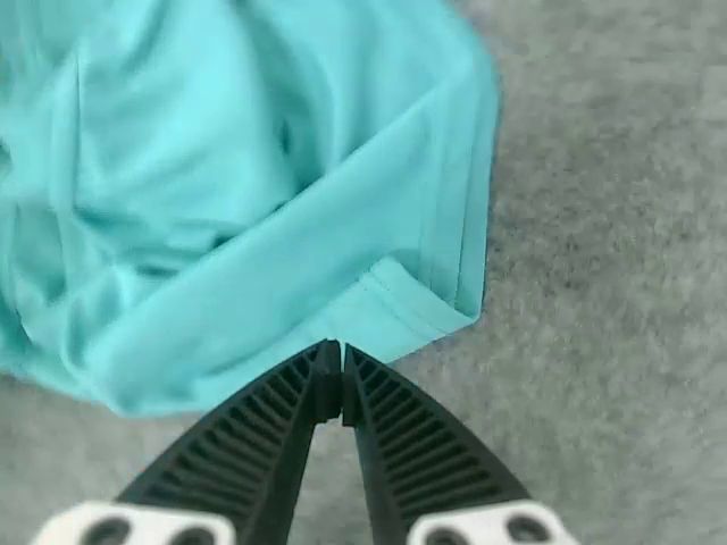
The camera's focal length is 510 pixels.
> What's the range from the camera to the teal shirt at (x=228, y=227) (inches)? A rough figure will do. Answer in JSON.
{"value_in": 8}
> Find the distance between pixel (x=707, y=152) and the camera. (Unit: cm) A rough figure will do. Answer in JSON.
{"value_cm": 22}
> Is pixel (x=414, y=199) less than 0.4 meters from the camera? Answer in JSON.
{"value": true}
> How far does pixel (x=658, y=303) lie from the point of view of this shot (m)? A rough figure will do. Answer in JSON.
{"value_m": 0.22}
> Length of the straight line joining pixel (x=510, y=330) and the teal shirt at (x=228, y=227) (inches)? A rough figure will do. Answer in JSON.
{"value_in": 5}
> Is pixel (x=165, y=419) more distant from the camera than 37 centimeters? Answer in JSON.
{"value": false}
